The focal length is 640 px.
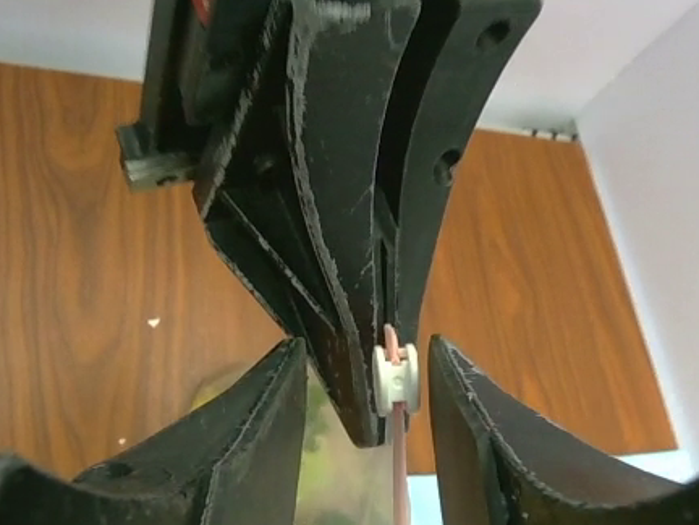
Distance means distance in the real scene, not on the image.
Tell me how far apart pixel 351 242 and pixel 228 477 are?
2.99 inches

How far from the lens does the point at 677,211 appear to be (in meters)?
0.626

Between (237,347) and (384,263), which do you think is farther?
(237,347)

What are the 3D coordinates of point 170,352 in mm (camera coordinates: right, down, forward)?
(-131, 66, 470)

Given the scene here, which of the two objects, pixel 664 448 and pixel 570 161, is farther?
pixel 570 161

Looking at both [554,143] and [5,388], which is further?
[554,143]

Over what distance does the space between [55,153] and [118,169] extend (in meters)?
0.048

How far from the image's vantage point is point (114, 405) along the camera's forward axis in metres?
0.441

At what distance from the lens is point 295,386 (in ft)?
0.389

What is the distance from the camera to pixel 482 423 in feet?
0.298

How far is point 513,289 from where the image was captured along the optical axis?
610mm

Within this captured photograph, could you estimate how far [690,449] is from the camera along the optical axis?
0.596m

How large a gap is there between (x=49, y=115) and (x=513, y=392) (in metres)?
0.453

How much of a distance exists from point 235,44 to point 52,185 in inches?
16.89

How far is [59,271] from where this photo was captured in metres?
0.467

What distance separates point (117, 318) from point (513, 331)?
1.132ft

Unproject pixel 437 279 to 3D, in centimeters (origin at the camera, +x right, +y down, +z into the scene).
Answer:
(8.1, 1.6, 58.4)

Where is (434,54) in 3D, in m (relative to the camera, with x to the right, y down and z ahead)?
(0.016, -0.039, 0.119)

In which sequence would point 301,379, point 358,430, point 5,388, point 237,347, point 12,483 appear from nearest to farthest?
point 12,483
point 301,379
point 358,430
point 5,388
point 237,347

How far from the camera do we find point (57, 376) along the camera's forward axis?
0.436 metres

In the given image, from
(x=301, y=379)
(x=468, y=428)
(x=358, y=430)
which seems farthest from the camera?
(x=358, y=430)

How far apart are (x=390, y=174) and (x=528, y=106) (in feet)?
2.115

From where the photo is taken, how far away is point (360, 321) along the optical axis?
0.151 metres
